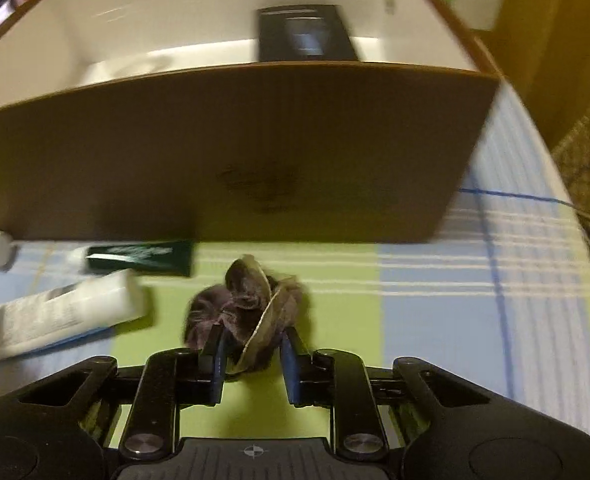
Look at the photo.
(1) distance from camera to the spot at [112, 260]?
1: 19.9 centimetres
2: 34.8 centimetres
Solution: 1
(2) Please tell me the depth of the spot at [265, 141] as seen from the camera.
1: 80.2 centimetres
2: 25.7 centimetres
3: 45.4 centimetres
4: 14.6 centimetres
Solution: 4
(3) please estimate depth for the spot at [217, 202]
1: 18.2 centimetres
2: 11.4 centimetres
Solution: 1
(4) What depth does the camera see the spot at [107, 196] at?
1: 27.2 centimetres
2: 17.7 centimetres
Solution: 2
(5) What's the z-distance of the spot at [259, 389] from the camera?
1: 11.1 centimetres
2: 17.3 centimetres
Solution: 2
